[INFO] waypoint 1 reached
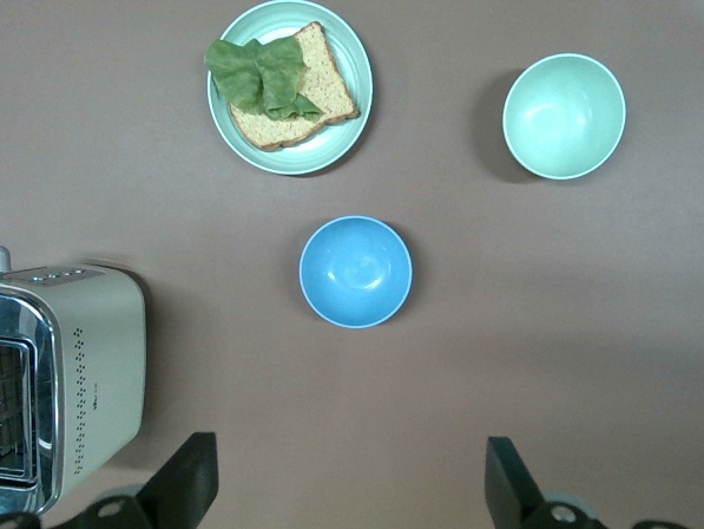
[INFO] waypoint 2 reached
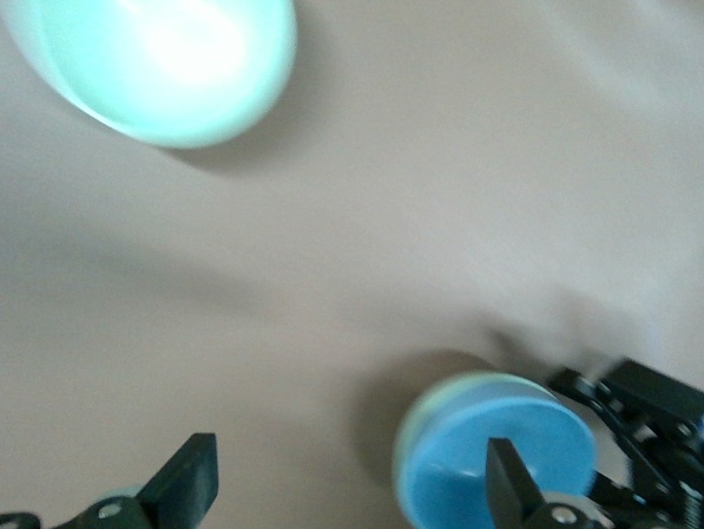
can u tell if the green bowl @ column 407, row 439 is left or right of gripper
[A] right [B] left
A
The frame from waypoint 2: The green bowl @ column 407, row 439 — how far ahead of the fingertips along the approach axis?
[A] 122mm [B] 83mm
A
